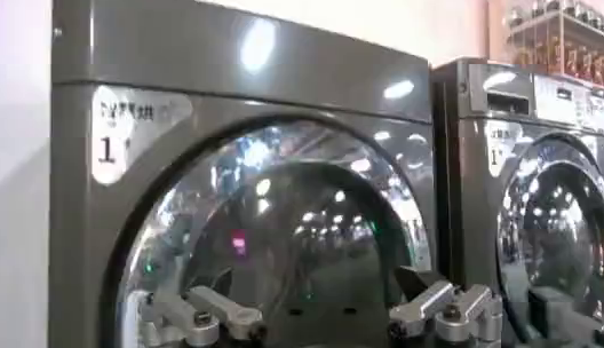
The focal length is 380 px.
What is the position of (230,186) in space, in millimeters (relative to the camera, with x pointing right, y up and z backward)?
(-104, -18, -549)

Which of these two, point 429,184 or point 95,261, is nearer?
point 95,261

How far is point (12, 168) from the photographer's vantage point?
1.110m

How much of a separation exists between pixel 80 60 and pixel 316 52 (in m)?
0.343

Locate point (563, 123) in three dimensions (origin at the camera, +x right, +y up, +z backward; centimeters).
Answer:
(68.4, 13.3, -98.7)

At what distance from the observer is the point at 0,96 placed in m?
1.113

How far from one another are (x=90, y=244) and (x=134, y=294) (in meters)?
0.082

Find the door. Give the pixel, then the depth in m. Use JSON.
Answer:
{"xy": [278, 236], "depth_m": 0.618}

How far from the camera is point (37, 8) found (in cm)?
118.4

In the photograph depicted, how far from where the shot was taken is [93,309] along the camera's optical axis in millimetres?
453

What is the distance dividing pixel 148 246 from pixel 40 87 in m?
0.992

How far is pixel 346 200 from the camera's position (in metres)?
0.678

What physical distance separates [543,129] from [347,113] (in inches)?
23.43

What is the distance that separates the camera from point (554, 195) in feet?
3.347

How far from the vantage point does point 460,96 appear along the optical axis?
0.835m

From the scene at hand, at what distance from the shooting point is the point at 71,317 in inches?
17.66

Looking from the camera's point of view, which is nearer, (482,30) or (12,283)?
(12,283)

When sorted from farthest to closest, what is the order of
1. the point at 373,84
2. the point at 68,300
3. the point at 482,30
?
1. the point at 482,30
2. the point at 373,84
3. the point at 68,300
